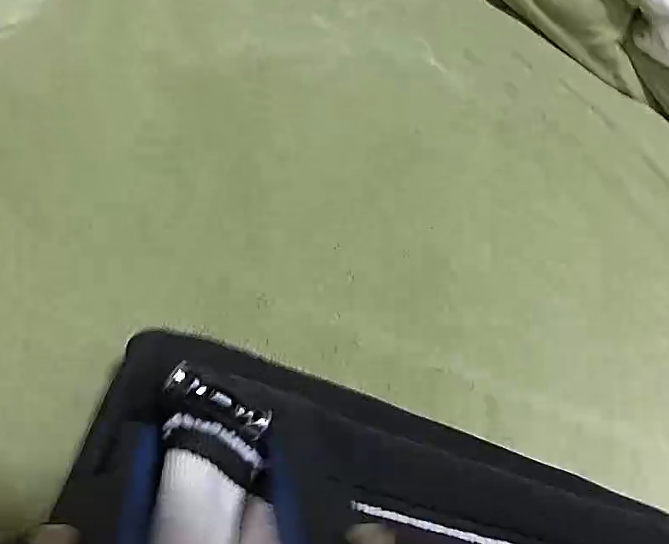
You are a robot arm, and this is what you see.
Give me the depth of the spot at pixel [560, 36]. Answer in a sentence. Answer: As far as I can tell, the spot at pixel [560, 36] is 51.7 centimeters from the camera.
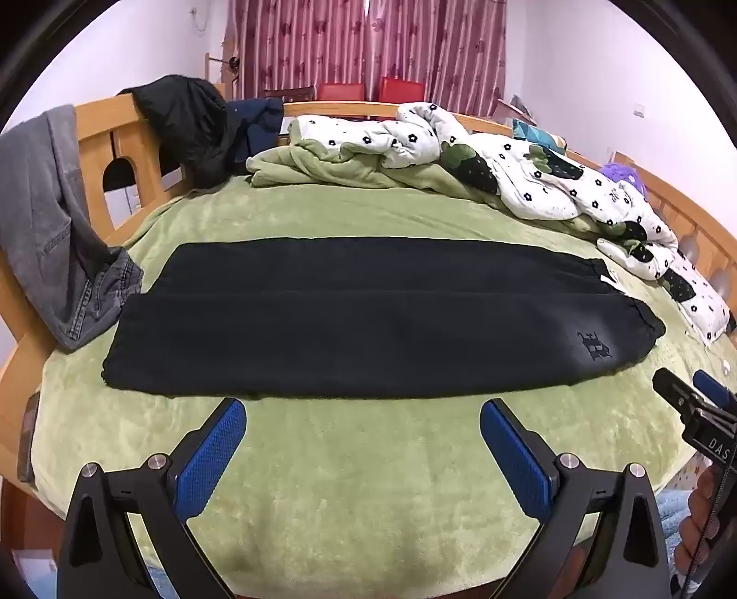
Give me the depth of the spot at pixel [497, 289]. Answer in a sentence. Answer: As far as I can tell, the spot at pixel [497, 289] is 41.7 centimeters from the camera.
